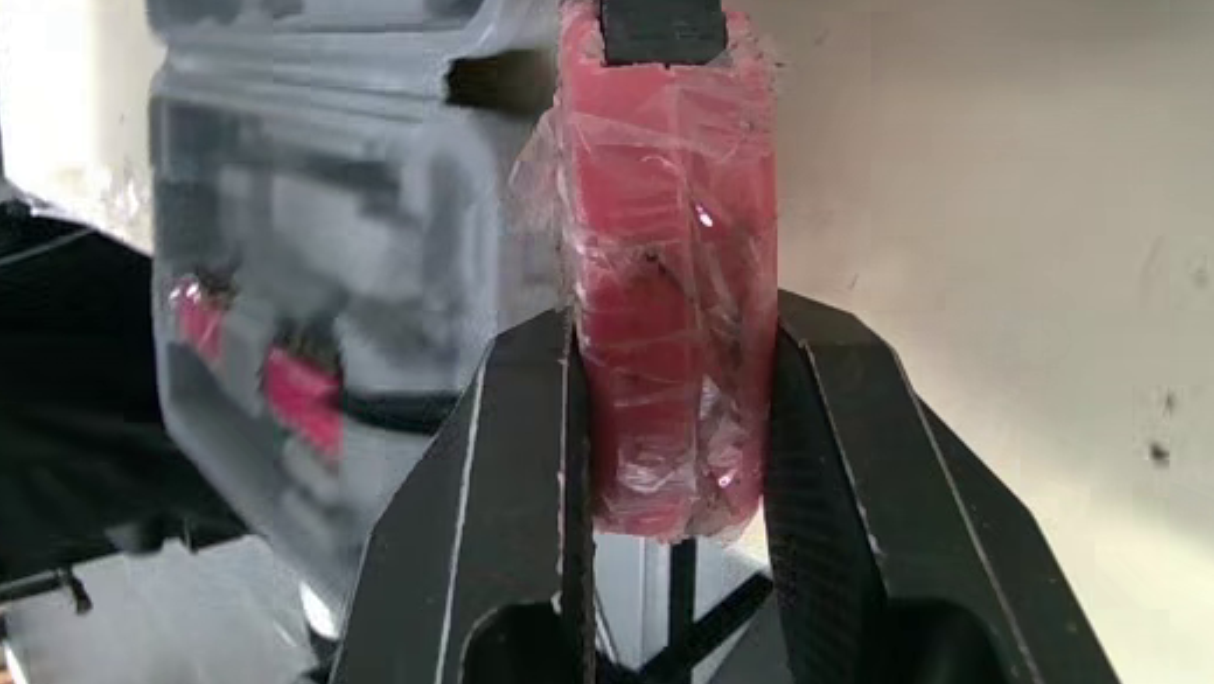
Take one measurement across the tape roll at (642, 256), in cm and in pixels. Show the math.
True span ~ 1.8 cm
Endpoints: (561, 256), (776, 256)
Apparent span = 776 - 561 = 215 px
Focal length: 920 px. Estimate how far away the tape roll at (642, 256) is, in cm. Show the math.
Depth = focal length * true span / apparent span = 920 * 1.8 / 215 = 7.7 cm
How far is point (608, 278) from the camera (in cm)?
7.6
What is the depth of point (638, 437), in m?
0.078
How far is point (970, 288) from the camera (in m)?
0.114
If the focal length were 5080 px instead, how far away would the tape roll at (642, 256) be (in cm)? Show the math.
Depth = focal length * true span / apparent span = 5080 * 1.8 / 215 = 42.5 cm
